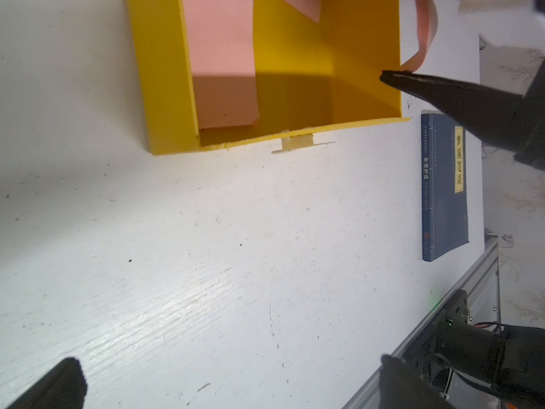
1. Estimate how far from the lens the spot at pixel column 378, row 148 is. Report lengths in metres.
0.348m
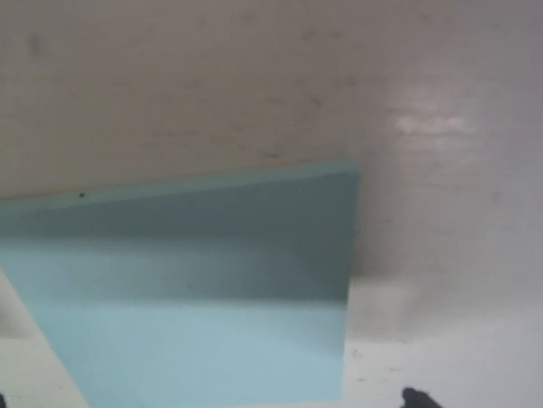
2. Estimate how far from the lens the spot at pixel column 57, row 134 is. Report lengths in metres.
0.066m
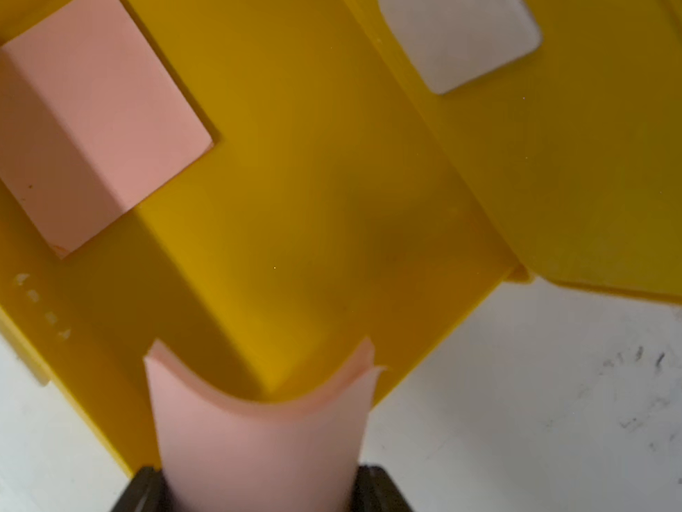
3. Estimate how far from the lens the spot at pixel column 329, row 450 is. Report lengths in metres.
0.085m
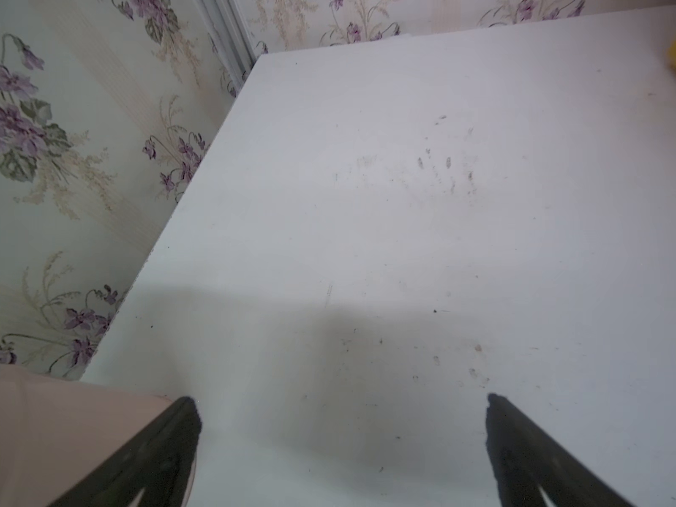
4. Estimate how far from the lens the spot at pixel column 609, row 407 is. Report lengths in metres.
0.149m
